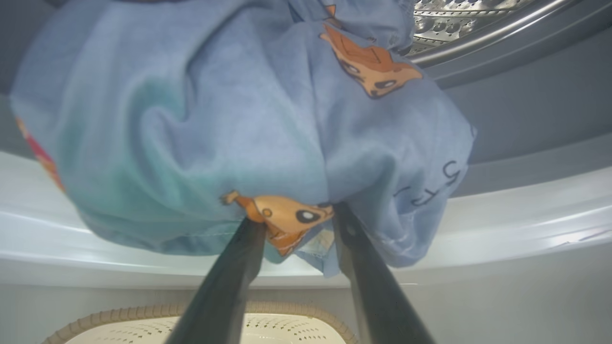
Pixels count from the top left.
The depth of pixel [125, 320] is 18.7 cm.
In this image, the depth of the grey gasket @ [526, 95] is roughly 9.6 cm.
Pixel [347, 154] appears at a camera distance of 7.2 cm.
Relative to the camera, pixel [479, 90] sits at a depth of 11.2 cm.
The z-distance from the camera to pixel [501, 241] is 14.1 cm.
The straight-line distance between pixel [530, 107] and the grey gasket @ [526, 95] is 0.6 cm.
